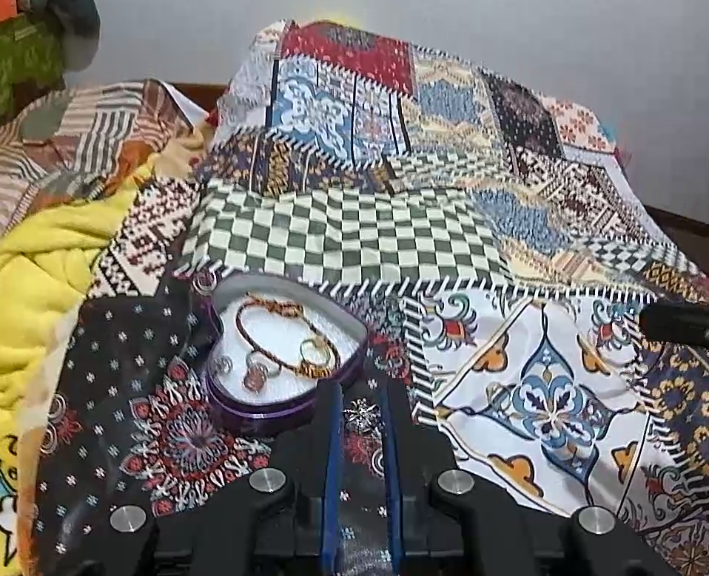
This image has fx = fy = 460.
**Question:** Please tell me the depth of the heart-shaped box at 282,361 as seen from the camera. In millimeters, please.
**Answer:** ~255 mm

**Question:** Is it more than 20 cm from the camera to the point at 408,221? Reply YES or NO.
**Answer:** YES

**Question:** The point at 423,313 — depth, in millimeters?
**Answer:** ~328 mm

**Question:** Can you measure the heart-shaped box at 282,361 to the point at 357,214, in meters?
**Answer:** ~0.177 m

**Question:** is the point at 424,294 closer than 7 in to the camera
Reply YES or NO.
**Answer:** NO

